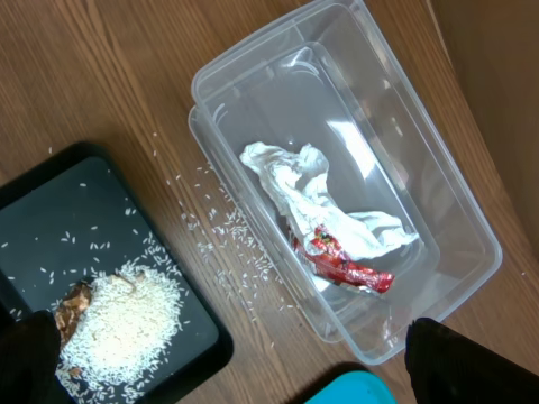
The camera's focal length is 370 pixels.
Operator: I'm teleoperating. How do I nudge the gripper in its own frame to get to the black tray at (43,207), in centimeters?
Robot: 20 left, 10 down and 27 forward
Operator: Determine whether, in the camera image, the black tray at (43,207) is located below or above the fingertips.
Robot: above
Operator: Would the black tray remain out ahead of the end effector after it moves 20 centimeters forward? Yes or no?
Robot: yes
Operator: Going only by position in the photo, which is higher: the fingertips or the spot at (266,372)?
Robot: the fingertips
